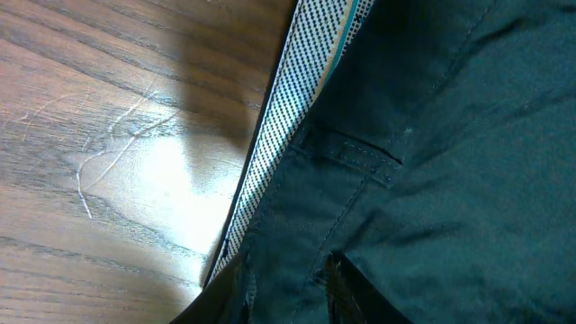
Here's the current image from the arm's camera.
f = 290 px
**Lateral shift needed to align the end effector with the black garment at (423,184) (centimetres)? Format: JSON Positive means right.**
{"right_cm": 6.6}

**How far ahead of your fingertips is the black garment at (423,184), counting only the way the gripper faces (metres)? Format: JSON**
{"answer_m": 0.053}

